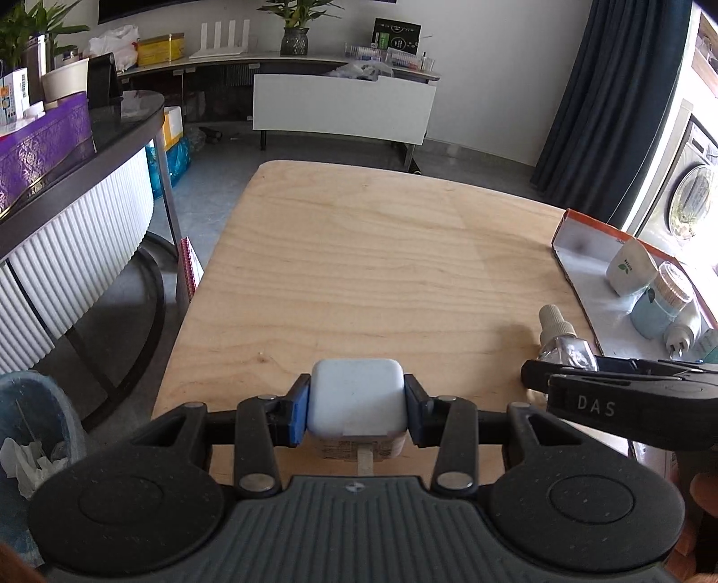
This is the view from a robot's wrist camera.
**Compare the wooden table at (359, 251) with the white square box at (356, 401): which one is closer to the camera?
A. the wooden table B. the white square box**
B

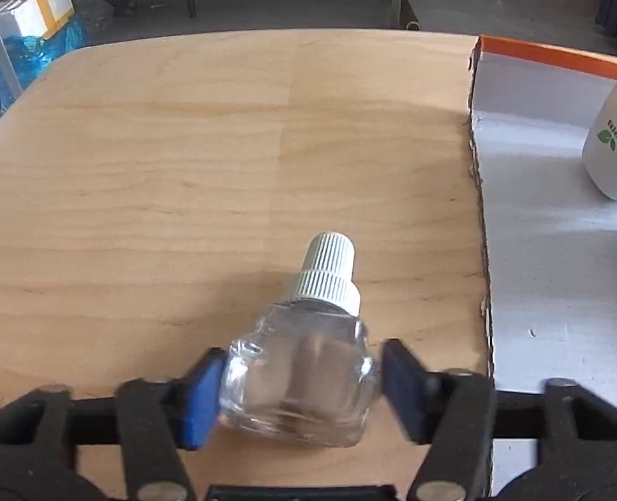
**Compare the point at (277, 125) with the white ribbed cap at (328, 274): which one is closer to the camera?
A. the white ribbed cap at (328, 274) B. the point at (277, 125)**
A

